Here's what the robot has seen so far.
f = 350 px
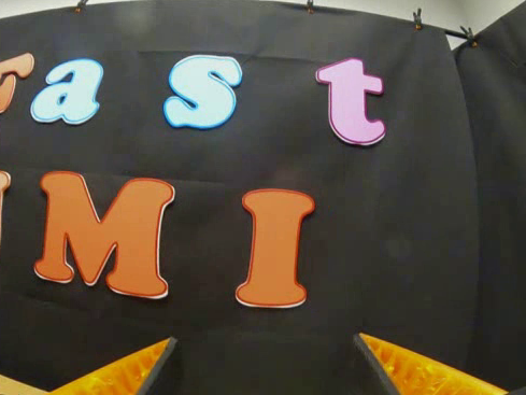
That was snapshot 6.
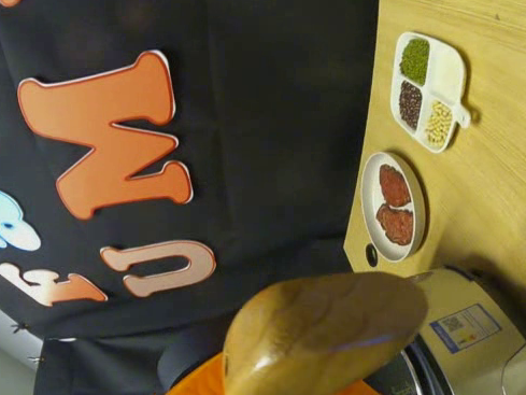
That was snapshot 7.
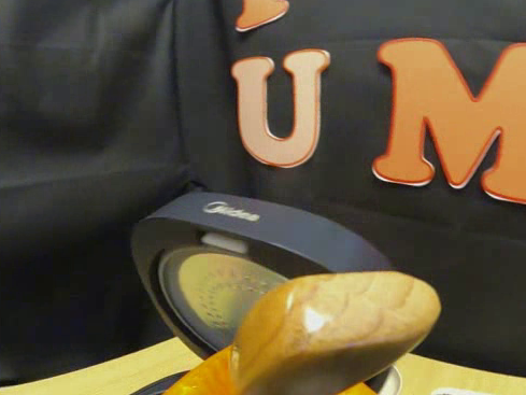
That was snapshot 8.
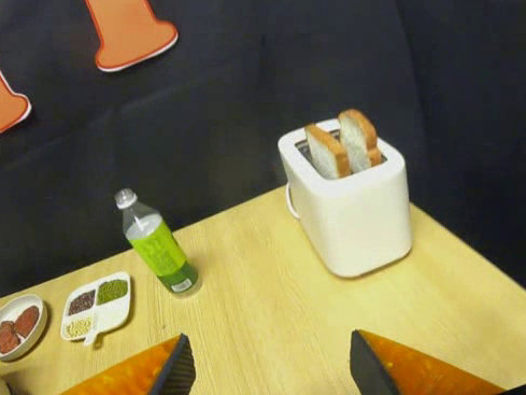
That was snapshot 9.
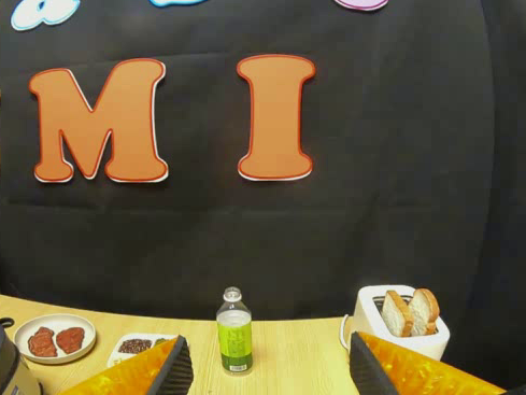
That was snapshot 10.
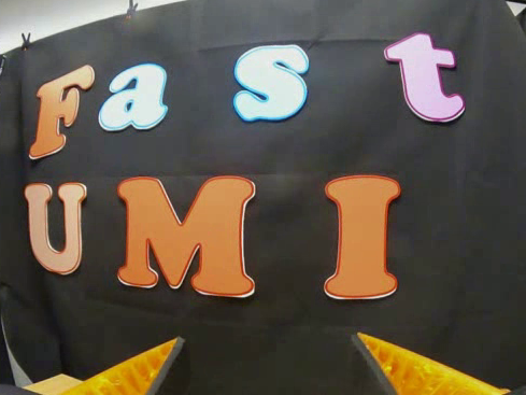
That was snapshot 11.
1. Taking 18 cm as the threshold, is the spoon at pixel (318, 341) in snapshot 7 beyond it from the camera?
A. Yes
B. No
B. No
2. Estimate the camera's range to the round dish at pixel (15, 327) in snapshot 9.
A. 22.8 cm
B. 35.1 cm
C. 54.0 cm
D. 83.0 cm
C. 54.0 cm
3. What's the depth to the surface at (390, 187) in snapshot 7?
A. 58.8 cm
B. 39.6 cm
A. 58.8 cm
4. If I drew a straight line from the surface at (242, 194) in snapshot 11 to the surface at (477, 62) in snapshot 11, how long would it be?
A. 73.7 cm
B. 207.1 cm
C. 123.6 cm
A. 73.7 cm
